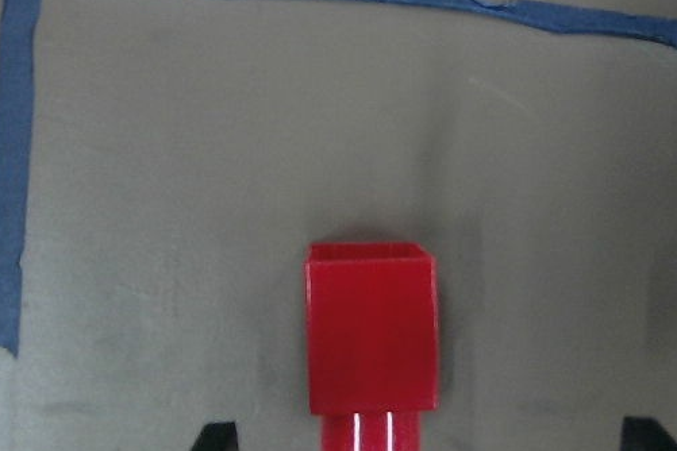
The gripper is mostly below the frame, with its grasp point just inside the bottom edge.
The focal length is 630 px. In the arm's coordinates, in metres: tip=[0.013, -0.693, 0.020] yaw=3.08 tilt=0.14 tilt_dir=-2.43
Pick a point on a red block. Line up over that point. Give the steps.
Red block: pixel (369, 292)
Where the gripper would land: (426, 435)
Gap right in the picture: about -0.014 m
Gap up in the picture: about 0.039 m
Picture right, in the arm's axes = (cos(yaw), sin(yaw)) = (cos(3.08), sin(3.08)) = (-0.998, 0.062)
Picture up, in the arm's axes = (-sin(yaw), cos(yaw)) = (-0.062, -0.998)
Move = gap right * picture right + gap up * picture up = -0.014 * (-0.998, 0.062) + 0.039 * (-0.062, -0.998) = (0.012, -0.040) m
Target = tip + move = (0.013, -0.693) + (0.012, -0.040) = (0.025, -0.733) m
Distance to move = sqrt(0.012^2 + (-0.040)^2) = 0.042 m
Lined up before moving (within 0.02 m)? 0.042 >= 0.02, so no
